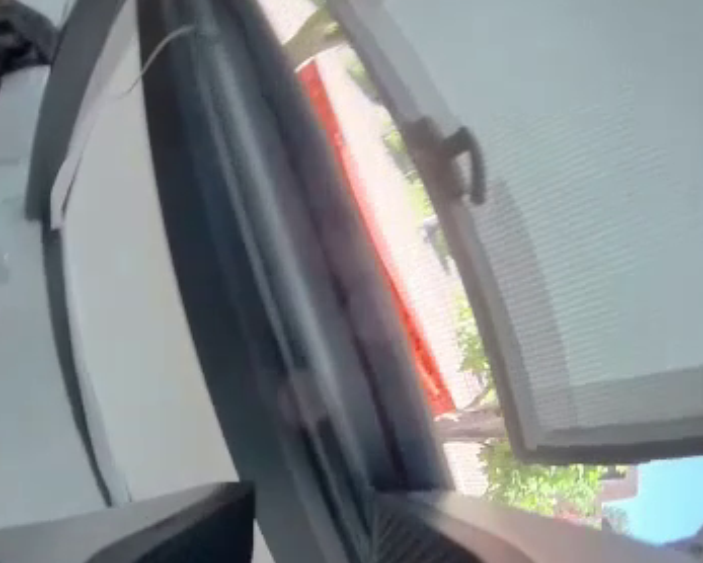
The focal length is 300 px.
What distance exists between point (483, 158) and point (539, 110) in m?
0.09

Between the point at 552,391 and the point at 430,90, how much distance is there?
0.42 metres

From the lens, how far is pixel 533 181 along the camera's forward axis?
330 millimetres

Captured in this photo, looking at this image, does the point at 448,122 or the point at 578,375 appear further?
the point at 448,122

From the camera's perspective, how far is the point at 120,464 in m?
0.54

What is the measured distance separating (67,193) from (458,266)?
0.91m

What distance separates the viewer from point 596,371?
0.29m

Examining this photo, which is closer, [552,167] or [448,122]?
[552,167]

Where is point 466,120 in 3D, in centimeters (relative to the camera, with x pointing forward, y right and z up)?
(37.5, 14.8, 20.7)

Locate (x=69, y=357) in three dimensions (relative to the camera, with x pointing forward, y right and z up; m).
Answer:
(0.594, -0.739, -0.174)

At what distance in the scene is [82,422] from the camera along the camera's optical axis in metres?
0.55

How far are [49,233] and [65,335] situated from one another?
0.32 meters

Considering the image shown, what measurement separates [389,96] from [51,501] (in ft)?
3.49

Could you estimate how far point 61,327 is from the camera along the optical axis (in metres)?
0.61

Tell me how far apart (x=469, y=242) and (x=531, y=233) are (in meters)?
0.07

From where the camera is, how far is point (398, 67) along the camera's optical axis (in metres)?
0.43

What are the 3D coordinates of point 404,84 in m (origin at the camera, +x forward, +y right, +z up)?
(0.427, 0.081, 0.291)

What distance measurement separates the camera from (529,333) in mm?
350

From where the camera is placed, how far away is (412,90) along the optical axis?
0.42 m

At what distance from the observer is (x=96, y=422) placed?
1.852ft
